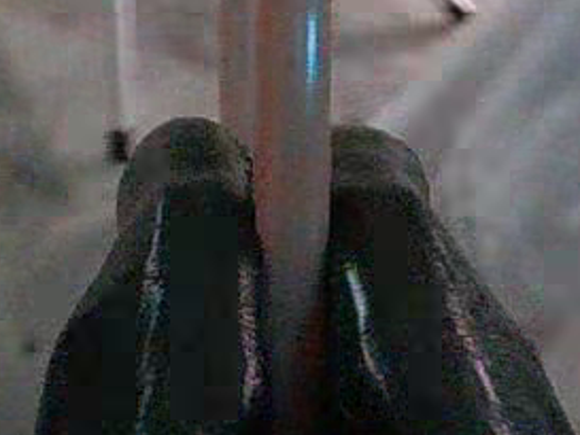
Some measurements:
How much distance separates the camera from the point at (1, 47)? 0.922 m
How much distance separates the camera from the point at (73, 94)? 0.907 m
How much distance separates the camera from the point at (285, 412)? 0.068 m
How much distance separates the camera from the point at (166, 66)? 0.954 m
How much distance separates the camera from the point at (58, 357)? 0.062 m
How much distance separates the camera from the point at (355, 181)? 0.074 m
